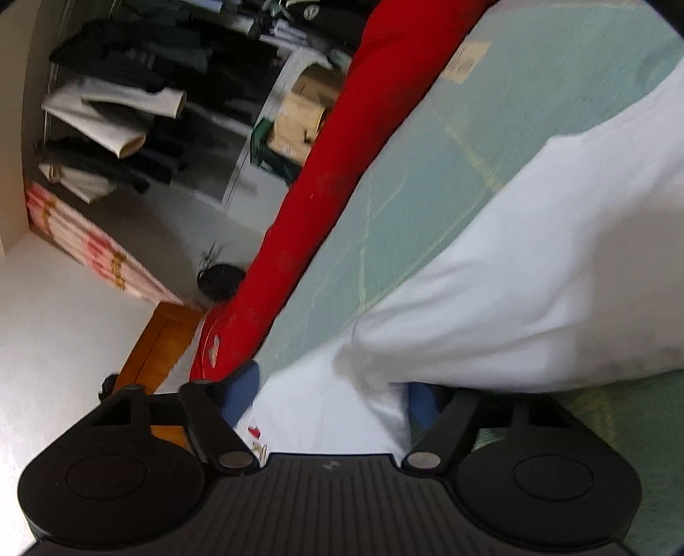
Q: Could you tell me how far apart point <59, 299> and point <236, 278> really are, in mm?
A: about 1285 mm
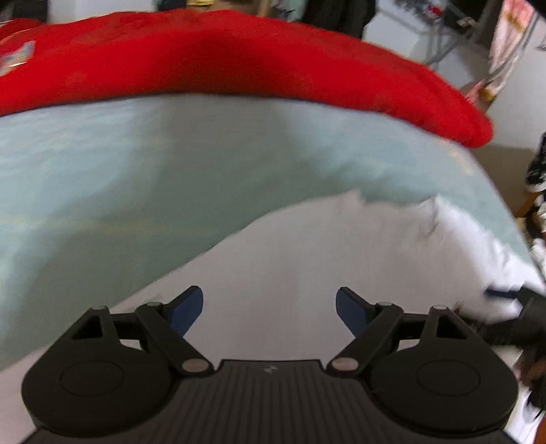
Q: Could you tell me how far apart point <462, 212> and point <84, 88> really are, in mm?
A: about 659 mm
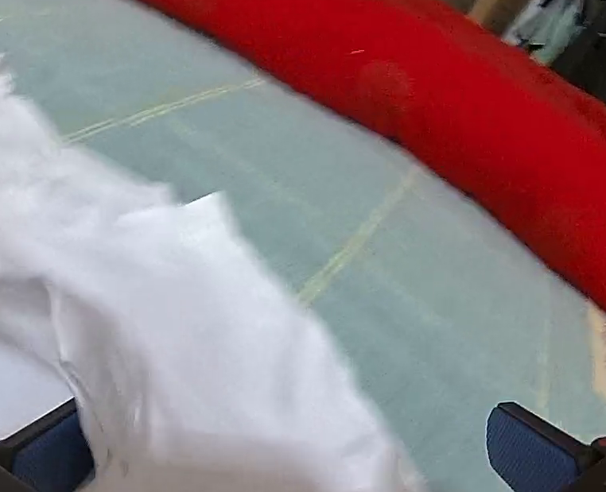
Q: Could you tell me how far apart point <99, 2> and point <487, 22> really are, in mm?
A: about 1349 mm
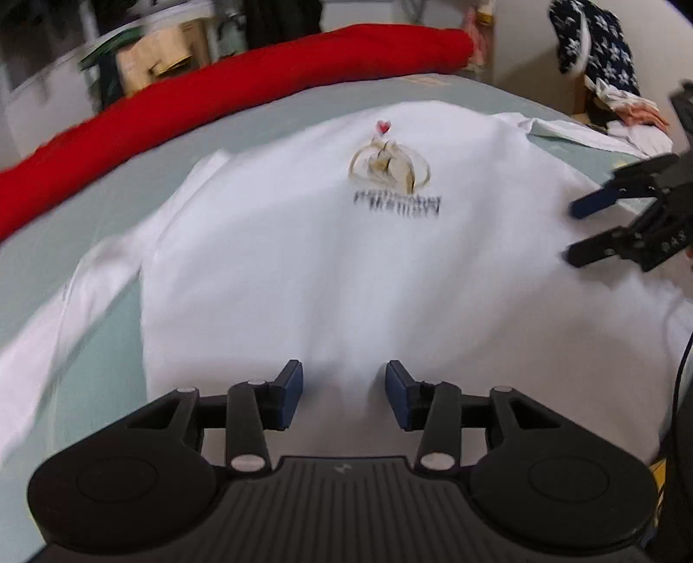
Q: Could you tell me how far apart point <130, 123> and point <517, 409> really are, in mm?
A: about 704 mm
